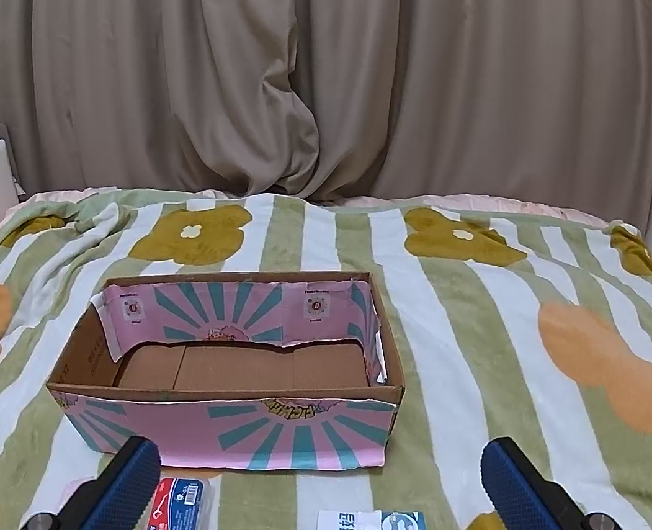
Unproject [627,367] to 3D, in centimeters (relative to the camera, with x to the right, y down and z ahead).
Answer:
(38.5, 10.8, 36.0)

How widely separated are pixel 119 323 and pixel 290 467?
27.0 centimetres

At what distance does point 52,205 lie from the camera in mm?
744

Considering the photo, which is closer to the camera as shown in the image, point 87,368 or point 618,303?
point 87,368

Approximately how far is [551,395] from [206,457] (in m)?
0.387

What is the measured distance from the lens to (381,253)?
0.707 m

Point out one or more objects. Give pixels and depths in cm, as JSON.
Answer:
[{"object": "striped flower blanket", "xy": [535, 344], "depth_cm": 42.6}, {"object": "floss-pick case", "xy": [181, 515], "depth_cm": 24.8}]

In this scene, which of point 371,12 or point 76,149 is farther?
point 76,149

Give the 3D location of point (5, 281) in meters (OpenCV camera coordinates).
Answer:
(-0.600, -0.003, 0.531)

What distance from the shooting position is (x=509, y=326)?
1.492 feet

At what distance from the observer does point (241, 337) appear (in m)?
0.444

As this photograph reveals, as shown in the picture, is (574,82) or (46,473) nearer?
(46,473)

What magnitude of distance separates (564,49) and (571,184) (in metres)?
0.417

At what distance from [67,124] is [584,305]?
1.434 meters

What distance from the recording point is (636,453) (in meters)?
0.275

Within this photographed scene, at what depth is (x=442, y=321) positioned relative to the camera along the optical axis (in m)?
0.490

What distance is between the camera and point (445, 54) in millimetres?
883

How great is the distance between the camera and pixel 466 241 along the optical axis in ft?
2.370
